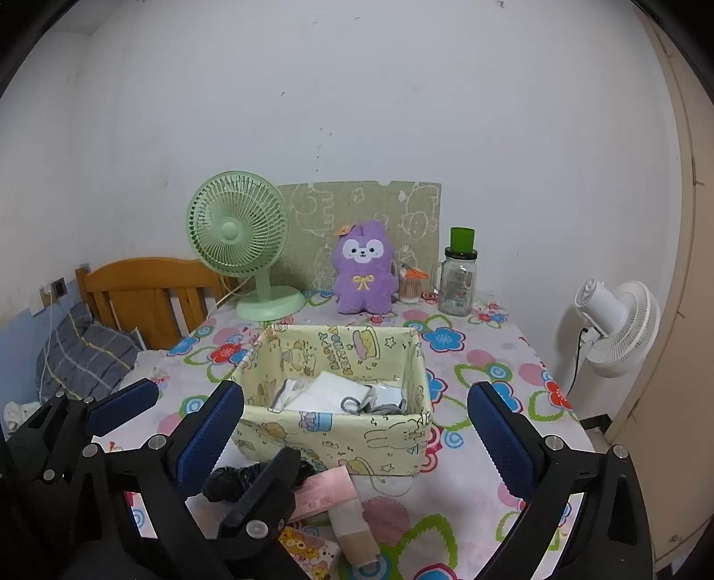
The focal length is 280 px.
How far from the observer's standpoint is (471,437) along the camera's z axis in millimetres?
283

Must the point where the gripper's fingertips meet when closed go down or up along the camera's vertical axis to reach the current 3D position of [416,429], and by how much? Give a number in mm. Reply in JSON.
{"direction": "down", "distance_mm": 65}

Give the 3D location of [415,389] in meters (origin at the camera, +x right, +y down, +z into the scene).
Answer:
(0.059, 0.081, 0.255)

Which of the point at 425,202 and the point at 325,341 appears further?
the point at 425,202

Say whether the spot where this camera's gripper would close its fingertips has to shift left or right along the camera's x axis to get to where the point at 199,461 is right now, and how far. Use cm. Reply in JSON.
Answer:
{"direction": "left", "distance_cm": 5.1}

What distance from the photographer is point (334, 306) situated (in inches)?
25.31

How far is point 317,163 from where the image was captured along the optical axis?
0.606 meters

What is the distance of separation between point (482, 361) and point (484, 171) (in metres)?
0.462

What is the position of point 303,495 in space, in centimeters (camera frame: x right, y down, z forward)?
(-4.8, 17.8, 20.9)

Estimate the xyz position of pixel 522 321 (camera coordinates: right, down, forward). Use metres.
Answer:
(0.502, 0.048, 0.714)

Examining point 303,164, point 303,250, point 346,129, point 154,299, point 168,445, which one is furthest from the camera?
point 154,299

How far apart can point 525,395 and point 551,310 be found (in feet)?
1.682

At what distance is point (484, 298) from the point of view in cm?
65.3

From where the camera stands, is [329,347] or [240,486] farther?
[329,347]

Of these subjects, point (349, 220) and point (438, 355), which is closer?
point (438, 355)

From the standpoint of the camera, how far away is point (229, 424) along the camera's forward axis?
9.3cm

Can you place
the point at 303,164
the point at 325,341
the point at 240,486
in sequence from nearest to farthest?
1. the point at 240,486
2. the point at 325,341
3. the point at 303,164

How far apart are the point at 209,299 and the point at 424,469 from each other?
783 millimetres

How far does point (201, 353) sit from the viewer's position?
463mm

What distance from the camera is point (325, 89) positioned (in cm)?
51.8

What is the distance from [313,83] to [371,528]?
2.723 feet

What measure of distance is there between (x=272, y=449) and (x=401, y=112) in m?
0.698

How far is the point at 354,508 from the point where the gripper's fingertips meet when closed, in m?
0.167

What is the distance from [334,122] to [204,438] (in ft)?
2.252

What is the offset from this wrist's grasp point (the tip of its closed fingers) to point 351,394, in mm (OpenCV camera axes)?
(-5, 59, 159)

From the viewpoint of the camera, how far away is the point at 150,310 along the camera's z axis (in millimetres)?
802

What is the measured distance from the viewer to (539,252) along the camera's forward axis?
627mm
